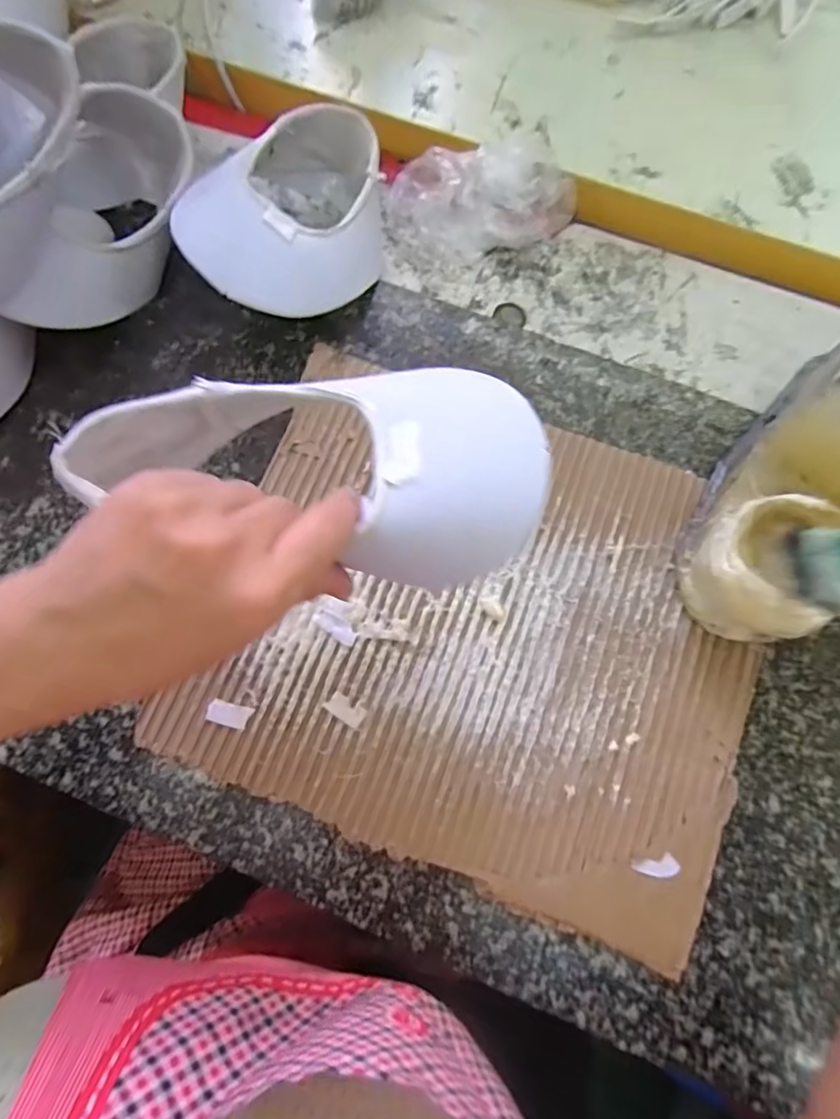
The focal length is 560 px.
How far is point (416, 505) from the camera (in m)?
0.205
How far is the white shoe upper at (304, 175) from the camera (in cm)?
37.8
